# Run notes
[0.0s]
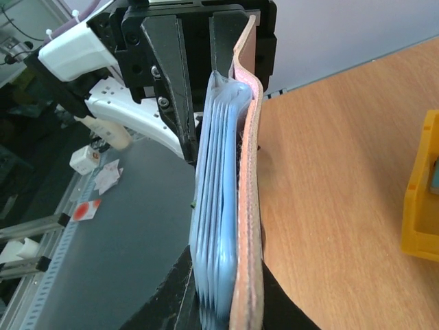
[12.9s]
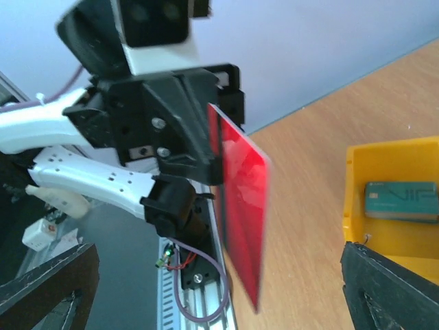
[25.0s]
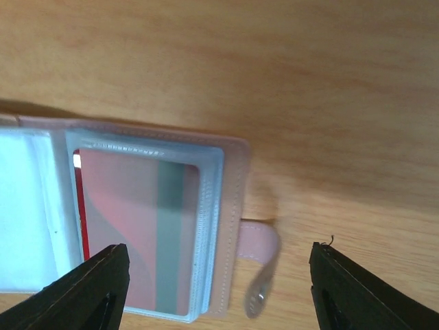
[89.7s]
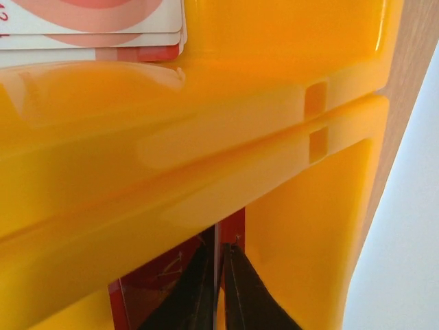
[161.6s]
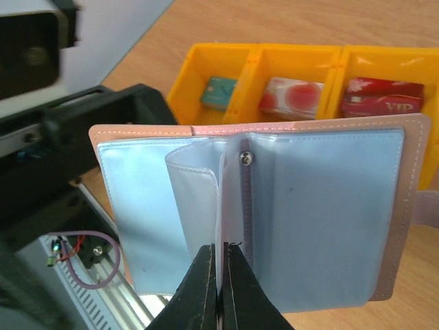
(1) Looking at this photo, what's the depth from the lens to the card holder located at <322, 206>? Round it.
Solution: Roughly 12 cm.
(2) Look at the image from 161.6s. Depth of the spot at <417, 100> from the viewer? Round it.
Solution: Roughly 34 cm.
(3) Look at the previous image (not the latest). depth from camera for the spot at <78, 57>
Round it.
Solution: Roughly 7 cm.
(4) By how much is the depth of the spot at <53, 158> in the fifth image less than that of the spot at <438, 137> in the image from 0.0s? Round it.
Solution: 19 cm.
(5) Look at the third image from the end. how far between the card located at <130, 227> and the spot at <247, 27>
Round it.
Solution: Roughly 10 cm.
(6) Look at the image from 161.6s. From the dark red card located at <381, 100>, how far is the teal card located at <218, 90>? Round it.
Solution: Roughly 25 cm.
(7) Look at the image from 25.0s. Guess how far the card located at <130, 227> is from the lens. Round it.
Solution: Roughly 12 cm.
